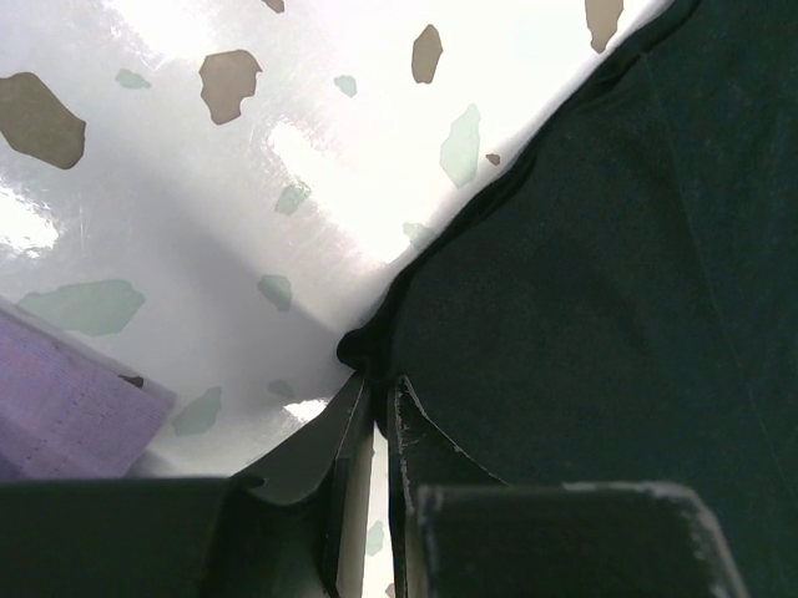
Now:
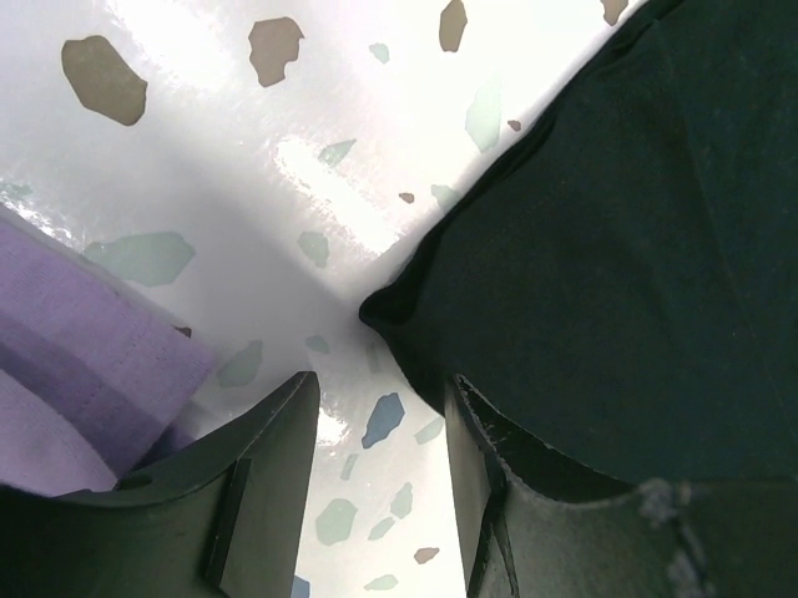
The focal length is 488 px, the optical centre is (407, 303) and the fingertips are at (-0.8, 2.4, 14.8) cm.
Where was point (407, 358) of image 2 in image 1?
[378, 402]
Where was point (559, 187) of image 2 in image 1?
[538, 228]
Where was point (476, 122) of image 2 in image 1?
[452, 157]
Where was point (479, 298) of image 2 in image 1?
[455, 339]
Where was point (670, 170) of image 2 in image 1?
[656, 204]
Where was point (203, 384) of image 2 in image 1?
[156, 435]
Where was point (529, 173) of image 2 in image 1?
[508, 211]
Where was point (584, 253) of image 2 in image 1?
[564, 292]
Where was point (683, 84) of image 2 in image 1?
[672, 116]
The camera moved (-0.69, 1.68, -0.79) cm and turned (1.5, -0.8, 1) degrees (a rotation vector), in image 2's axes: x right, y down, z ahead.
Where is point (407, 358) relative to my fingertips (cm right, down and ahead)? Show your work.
Match in image 1: (378, 402)
Lens distortion: small
Without the rotation = (378, 402) rotated by (-1.5, 0.8, -1) degrees = (387, 416)
Parallax in y = 416 - 358 = 58 px
Pixels from centre = 416 - 303 = 113 px
Depth = (focal length × move down - pixels from centre × move ahead) / parallax = (488 × 1.68 - 113 × (-0.79)) / 58 = (819.84 - (-89.27)) / 58 = 909.11 / 58 = 15.7 cm
Right of the camera = (x - centre x) × depth / focal length = (407 - 407) × 15.7 / 488 = 0.0 cm
Down from the camera = (y - centre y) × depth / focal length = (358 - 303) × 15.7 / 488 = 1.8 cm
From the fingertips = (right, down, depth) - fingertips = (0.0, 1.8, 15.7) - (-0.8, 2.4, 14.8) = (0.8, -0.6, 0.9) cm
Would closing now pinch that exact spot? maybe
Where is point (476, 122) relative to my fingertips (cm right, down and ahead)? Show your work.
Match in image 1: (452, 157)
Lens distortion: small
Without the rotation = (452, 157) rotated by (-1.5, 0.8, -1) degrees = (456, 170)
Parallax in y = 170 - 122 = 48 px
Pixels from centre = 170 - 303 = -133 px
Depth = (focal length × move down - pixels from centre × move ahead) / parallax = (488 × 1.68 - (-133) × (-0.79)) / 48 = (819.84 - 105.07) / 48 = 714.77 / 48 = 14.9 cm
Right of the camera = (x - centre x) × depth / focal length = (476 - 407) × 14.9 / 488 = 2.1 cm
Down from the camera = (y - centre y) × depth / focal length = (122 - 303) × 14.9 / 488 = -5.5 cm
From the fingertips = (right, down, depth) - fingertips = (2.1, -5.5, 14.9) - (-0.8, 2.4, 14.8) = (2.9, -7.9, 0.1) cm
Would closing now pinch that exact spot? no
